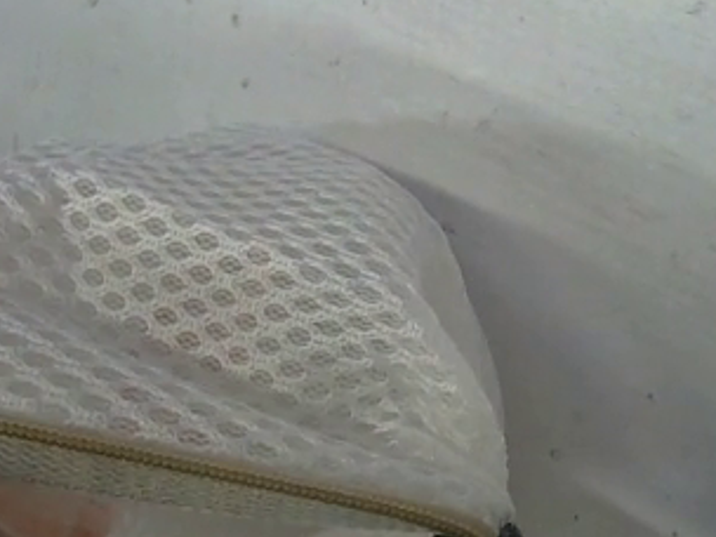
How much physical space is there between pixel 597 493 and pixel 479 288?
0.181ft

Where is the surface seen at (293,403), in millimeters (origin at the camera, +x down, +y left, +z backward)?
(20, 9, -138)

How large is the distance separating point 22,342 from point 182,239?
0.029 metres

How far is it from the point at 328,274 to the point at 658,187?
79 millimetres

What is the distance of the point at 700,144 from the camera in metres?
0.184

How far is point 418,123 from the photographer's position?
0.224 m

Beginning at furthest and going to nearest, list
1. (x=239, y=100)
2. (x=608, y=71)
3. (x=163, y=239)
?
(x=239, y=100)
(x=608, y=71)
(x=163, y=239)

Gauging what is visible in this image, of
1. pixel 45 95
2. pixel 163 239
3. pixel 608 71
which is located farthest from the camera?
pixel 45 95

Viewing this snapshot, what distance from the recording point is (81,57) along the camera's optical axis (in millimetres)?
292

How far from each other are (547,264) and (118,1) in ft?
0.484

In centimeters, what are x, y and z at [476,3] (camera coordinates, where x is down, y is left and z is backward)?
(-5.8, -2.7, -21.1)

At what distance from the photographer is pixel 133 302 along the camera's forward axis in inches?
5.76

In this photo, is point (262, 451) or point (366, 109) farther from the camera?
point (366, 109)

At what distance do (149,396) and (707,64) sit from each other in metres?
0.124

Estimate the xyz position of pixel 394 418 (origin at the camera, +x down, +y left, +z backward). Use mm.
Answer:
(22, -5, -138)

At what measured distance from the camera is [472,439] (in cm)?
13.9

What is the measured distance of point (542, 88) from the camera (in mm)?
203

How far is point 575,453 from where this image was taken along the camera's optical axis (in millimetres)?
207

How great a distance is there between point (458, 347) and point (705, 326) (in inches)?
2.50

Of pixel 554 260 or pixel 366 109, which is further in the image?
pixel 366 109

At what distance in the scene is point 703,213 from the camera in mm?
184

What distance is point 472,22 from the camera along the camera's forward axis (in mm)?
213

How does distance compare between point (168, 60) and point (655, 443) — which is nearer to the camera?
point (655, 443)
